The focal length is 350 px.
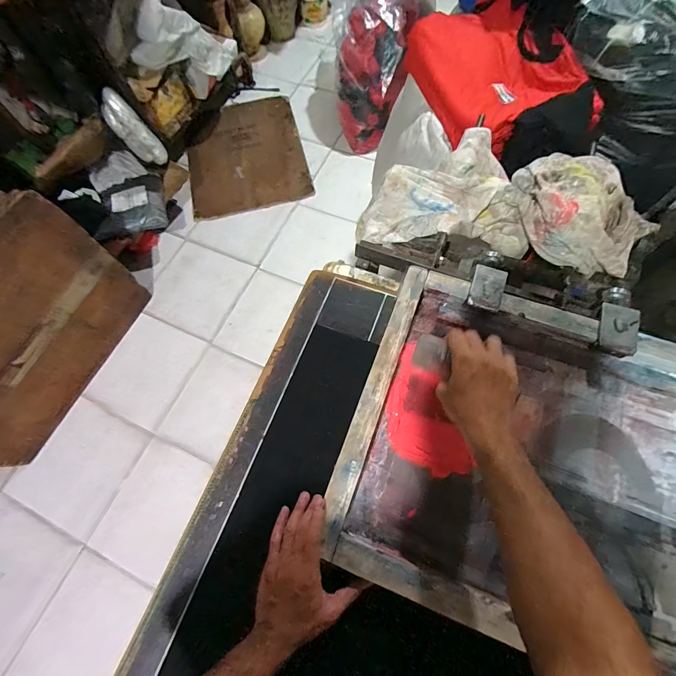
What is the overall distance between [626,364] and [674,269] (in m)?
0.890

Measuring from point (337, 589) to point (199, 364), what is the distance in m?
1.149

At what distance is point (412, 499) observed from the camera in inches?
19.86

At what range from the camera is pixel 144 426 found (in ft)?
4.461

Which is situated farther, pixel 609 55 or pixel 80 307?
pixel 80 307

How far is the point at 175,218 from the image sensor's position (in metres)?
1.683

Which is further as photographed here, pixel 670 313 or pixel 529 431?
pixel 670 313

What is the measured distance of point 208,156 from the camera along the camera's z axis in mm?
1825

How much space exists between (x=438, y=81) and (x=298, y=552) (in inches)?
48.47

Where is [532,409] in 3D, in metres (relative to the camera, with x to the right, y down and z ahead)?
(0.307, 0.112, 0.550)

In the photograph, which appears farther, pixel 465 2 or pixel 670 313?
pixel 465 2

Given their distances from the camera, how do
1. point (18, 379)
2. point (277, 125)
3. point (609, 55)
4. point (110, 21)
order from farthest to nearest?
point (277, 125), point (110, 21), point (18, 379), point (609, 55)

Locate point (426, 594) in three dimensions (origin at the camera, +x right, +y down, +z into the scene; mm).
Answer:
(110, 321, 436)

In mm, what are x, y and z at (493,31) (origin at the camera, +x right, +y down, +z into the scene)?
(456, -902, 1027)

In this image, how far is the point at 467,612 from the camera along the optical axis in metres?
0.426

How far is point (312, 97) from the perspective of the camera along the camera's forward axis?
202.1 cm

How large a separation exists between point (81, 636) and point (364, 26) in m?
2.544

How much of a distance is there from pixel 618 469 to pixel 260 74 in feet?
8.459

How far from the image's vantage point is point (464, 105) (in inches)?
38.25

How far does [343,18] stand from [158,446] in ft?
6.427

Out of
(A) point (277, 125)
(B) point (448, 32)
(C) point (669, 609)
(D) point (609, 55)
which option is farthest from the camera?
(A) point (277, 125)

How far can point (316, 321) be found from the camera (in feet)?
2.028

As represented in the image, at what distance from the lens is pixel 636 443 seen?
1.716 ft
